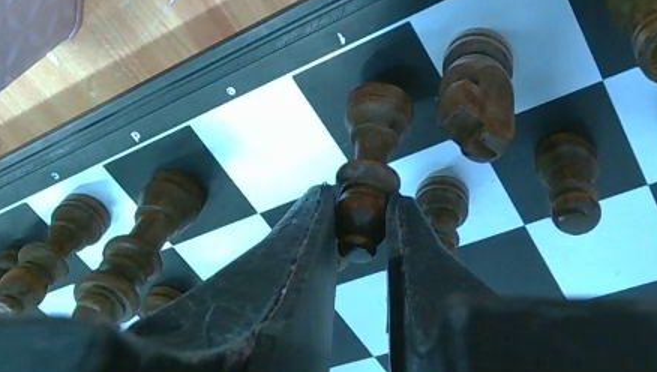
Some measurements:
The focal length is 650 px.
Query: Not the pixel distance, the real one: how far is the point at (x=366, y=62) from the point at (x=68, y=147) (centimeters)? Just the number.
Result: 9.8
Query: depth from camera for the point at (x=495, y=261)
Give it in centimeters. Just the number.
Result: 19.4
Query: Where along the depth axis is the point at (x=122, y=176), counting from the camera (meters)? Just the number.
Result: 0.203
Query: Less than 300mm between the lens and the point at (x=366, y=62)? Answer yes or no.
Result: Yes
